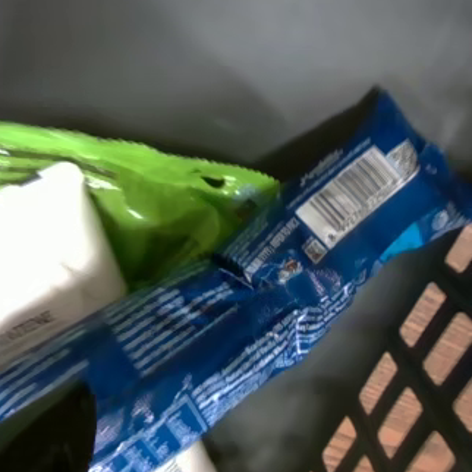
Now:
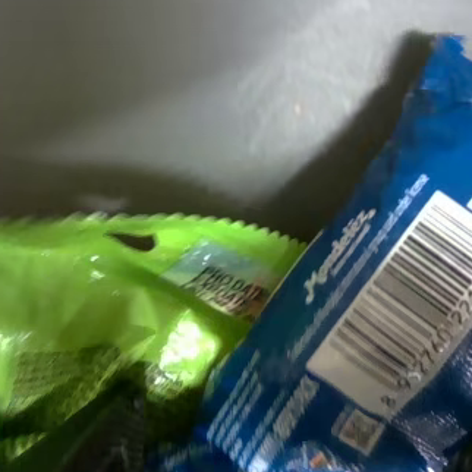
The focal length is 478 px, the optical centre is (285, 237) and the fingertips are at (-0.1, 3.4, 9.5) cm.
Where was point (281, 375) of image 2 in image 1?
[280, 216]
